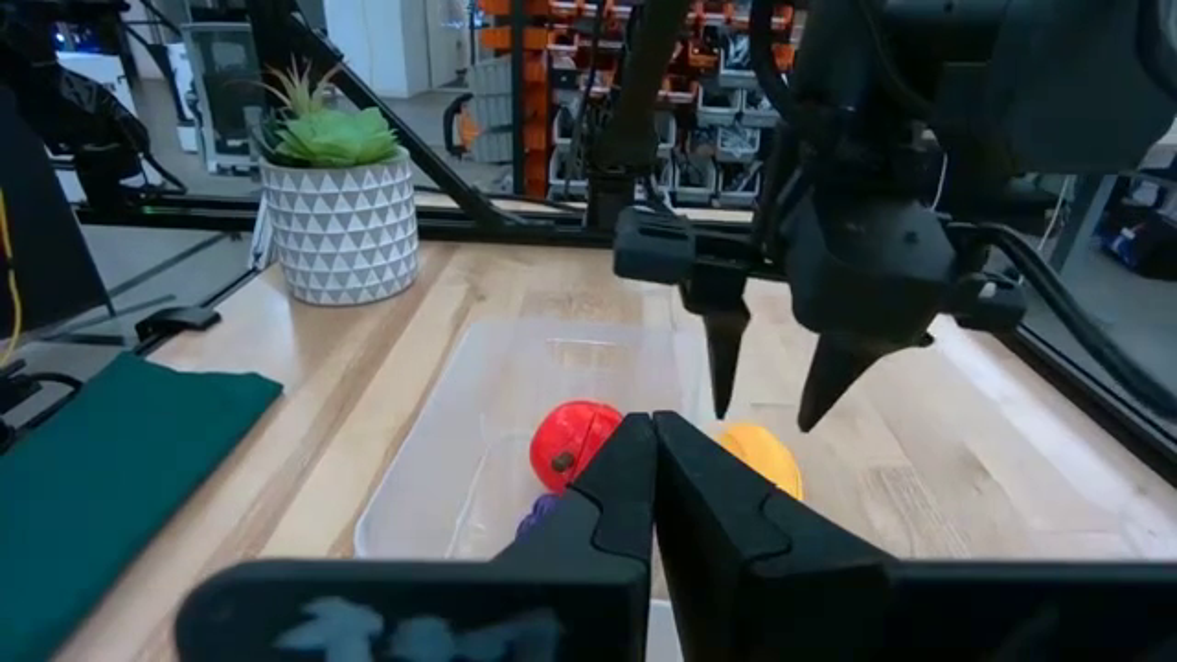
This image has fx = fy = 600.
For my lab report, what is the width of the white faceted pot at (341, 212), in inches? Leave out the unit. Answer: 4.9
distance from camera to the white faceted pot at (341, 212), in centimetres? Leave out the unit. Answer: 51.8
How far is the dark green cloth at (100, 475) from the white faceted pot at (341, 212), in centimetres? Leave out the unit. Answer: 27.0
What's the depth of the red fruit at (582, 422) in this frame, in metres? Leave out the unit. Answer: 0.332
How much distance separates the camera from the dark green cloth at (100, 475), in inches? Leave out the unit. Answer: 13.1
